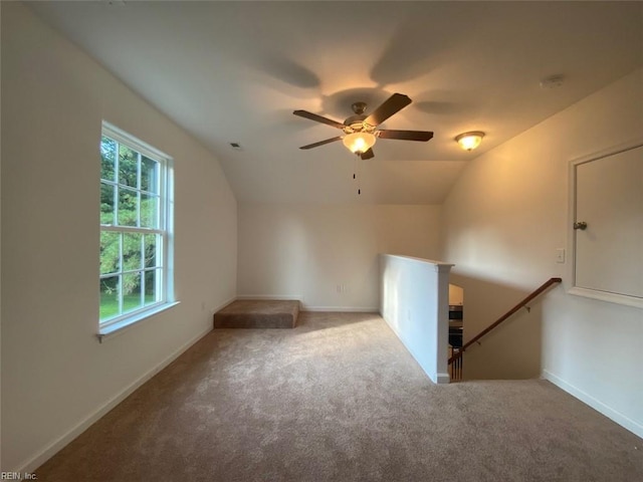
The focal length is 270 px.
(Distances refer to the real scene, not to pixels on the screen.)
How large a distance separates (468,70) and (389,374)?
2650 mm

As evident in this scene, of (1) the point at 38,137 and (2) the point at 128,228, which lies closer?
(1) the point at 38,137

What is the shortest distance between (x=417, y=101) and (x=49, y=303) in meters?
3.00

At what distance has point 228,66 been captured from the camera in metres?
1.90

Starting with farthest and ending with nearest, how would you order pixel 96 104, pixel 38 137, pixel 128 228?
1. pixel 128 228
2. pixel 96 104
3. pixel 38 137

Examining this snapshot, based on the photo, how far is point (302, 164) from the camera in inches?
164

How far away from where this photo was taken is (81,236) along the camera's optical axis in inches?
71.8

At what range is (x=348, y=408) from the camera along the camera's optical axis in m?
2.12

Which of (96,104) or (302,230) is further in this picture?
(302,230)

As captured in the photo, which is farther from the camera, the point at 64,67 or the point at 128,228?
the point at 128,228

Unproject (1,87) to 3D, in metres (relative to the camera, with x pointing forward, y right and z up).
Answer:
(1.37, -1.59, 0.76)

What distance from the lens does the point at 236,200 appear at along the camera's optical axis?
16.4 feet

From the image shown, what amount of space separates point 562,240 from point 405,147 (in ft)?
6.35

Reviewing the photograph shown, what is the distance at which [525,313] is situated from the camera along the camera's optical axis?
2836 mm

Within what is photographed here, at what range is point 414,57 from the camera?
1802 millimetres

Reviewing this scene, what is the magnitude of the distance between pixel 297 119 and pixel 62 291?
227cm

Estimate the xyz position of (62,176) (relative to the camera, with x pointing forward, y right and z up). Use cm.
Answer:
(169, -159, 40)

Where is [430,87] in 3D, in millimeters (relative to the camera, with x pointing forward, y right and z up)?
(2164, 859, 1208)

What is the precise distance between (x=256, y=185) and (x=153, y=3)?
3.24 m

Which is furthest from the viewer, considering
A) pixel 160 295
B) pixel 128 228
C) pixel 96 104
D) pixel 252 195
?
pixel 252 195

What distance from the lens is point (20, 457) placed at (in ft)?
4.75

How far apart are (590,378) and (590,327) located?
40 centimetres

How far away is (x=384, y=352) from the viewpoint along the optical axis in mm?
3217
